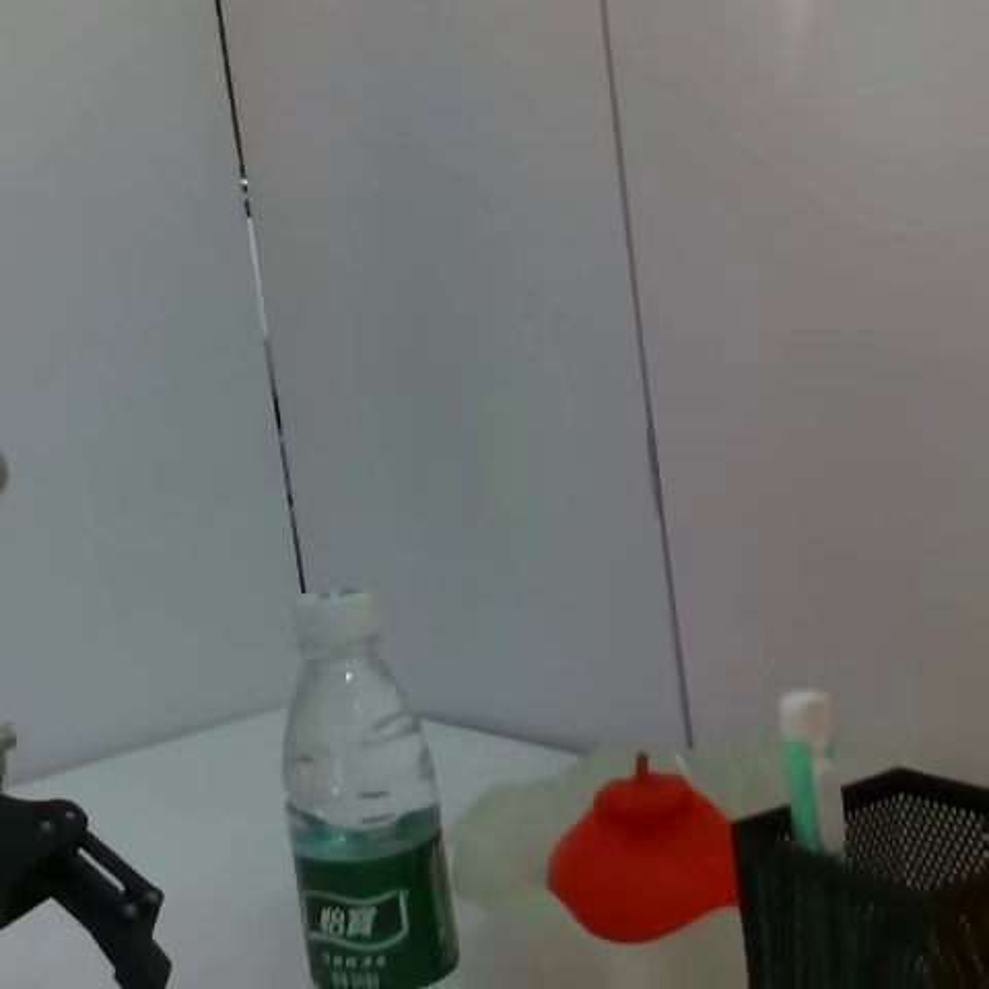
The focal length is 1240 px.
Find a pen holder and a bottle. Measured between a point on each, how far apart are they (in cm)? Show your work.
Pen holder: at (887, 889), depth ~ 32.3 cm
Bottle: at (369, 827), depth ~ 46.6 cm
Difference across the image ~ 13.1 cm
Depth difference = 46.6 - 32.3 = 14.3 cm
Total distance = sqrt(difference across the image**2 + depth difference**2) = sqrt(13.1**2 + 14.3**2) = 19.4 cm
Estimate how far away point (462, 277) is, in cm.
86.6
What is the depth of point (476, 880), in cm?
53.5
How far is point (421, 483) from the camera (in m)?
0.94
